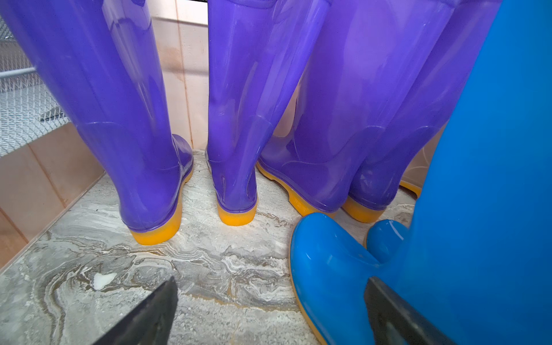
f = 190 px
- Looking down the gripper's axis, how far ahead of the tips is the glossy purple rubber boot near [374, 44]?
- 14.9 cm
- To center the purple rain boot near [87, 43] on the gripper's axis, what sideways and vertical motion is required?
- Left: 11.8 cm; up: 10.3 cm
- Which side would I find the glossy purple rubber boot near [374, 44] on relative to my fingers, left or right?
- Right
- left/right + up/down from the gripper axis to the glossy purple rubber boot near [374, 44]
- Right: 9.6 cm; up: 10.9 cm
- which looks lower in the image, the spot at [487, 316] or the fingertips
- The spot at [487, 316]
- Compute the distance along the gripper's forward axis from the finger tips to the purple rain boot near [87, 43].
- 8.4 cm
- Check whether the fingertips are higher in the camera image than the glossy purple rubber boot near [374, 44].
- No
